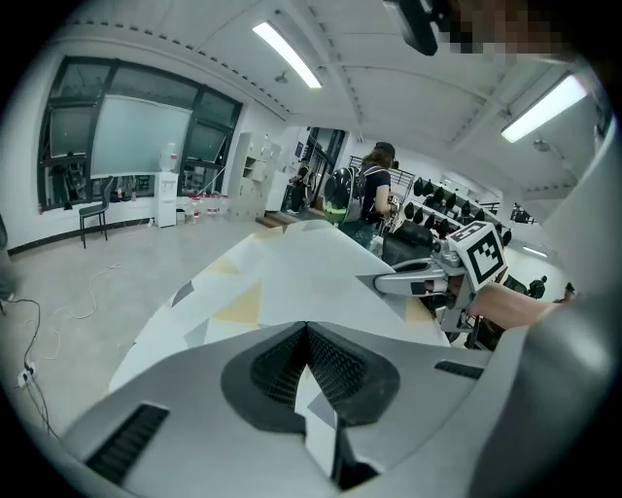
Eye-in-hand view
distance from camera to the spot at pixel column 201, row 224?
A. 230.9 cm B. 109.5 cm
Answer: A. 230.9 cm
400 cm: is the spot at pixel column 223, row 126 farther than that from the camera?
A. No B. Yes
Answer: A. No
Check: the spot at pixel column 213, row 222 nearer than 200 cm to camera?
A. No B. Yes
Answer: A. No
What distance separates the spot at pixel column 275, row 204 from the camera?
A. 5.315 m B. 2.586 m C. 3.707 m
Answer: C. 3.707 m
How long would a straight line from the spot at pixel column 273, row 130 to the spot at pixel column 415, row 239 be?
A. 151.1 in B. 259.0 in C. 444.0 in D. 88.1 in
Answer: A. 151.1 in
